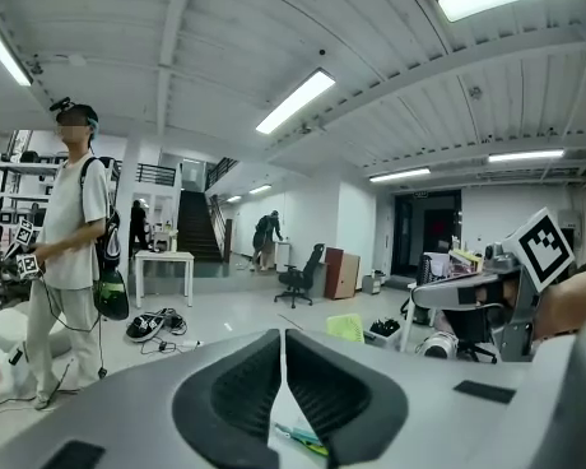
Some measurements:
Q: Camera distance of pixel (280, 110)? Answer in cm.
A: approximately 180.3 centimetres
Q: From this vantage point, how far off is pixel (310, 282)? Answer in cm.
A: approximately 329.5 centimetres
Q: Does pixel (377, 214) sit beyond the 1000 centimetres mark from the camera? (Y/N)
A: N
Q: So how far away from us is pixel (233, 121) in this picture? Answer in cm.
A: approximately 263.4 centimetres
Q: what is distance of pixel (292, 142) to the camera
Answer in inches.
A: approximately 117.1 inches
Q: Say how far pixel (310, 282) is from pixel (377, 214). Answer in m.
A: approximately 2.813 metres
